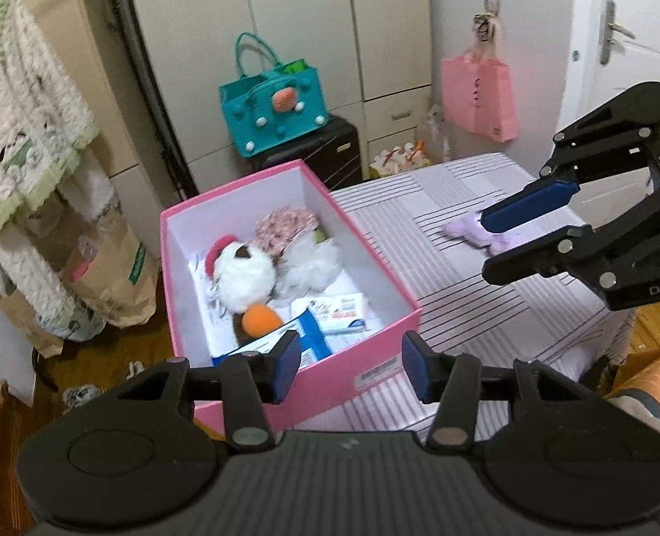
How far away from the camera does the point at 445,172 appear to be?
0.56 meters

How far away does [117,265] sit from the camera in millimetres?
931

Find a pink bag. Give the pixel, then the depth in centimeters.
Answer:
(479, 96), 93.6 centimeters

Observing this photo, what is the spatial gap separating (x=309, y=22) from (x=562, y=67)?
0.78 meters

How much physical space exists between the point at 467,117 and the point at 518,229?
777 mm

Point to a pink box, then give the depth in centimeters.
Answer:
(381, 333), 25.0 centimeters

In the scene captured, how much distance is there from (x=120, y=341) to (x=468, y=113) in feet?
5.17

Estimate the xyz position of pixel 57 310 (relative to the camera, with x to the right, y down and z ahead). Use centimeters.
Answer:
(-71.6, 11.5, 67.5)

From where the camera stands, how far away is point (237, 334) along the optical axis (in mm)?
367

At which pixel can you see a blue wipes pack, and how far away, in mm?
(312, 337), 332 mm

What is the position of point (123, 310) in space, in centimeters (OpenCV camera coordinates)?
(-68.3, 14.4, 97.0)

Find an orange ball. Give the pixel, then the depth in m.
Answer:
(260, 319), 0.360 m

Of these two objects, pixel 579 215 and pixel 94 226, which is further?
pixel 579 215

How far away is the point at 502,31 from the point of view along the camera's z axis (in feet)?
2.50

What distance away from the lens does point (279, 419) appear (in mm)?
282

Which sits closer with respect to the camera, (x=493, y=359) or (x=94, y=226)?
(x=493, y=359)

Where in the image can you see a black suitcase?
(326, 153)

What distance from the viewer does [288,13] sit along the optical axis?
833 mm

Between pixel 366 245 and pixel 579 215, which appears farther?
pixel 579 215

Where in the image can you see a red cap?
[213,257]

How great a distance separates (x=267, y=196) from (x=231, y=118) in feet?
1.72

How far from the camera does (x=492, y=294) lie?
0.38 metres

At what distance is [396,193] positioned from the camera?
53.2cm
